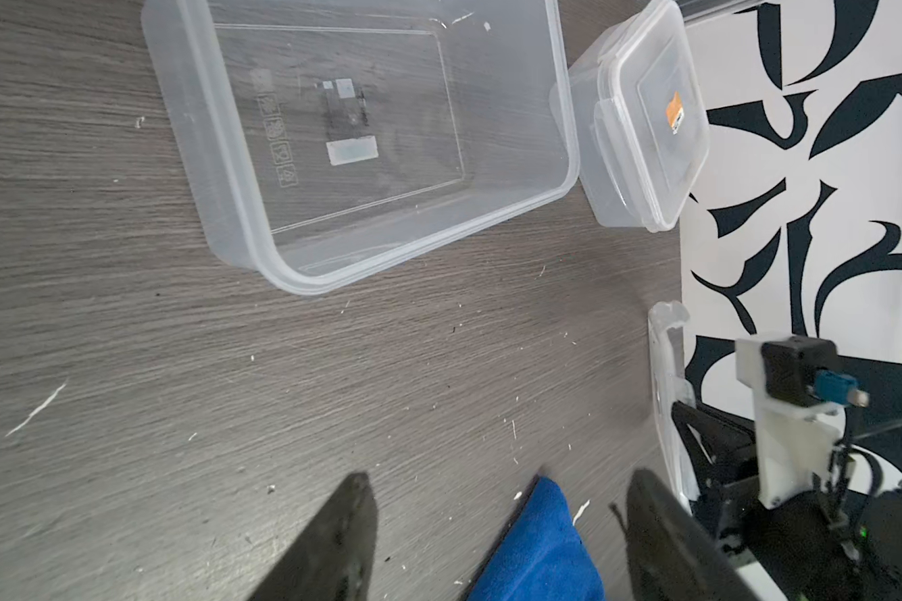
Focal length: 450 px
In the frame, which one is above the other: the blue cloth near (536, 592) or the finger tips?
the finger tips
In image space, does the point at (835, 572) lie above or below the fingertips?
below
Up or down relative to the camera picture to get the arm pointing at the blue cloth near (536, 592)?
down
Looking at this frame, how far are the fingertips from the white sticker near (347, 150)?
approximately 245 mm
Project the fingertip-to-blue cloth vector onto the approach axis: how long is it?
approximately 164 mm
